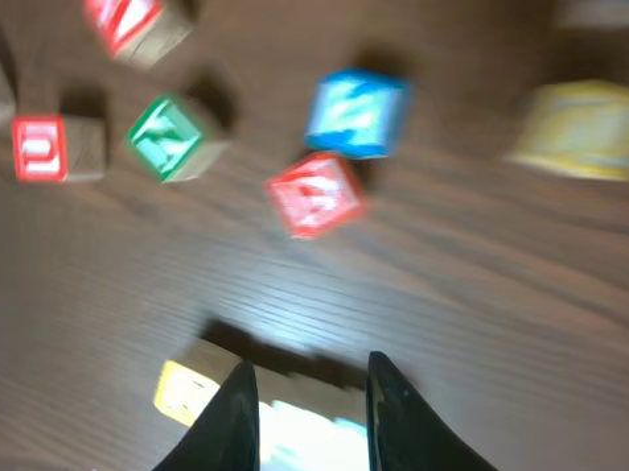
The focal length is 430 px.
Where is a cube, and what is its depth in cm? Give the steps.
Location: (361, 96)
Opposite edges: (347, 155), (368, 72)
Apparent size = √((368 - 347)² + (155 - 72)²) = 86 px
Physical size ≈ 3.4 cm
Distance = focal length · physical size / apparent size = 430 · 3.4 / 86 = 17.0 cm
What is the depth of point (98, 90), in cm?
22.9
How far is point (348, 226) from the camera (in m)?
0.212
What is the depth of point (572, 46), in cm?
17.9
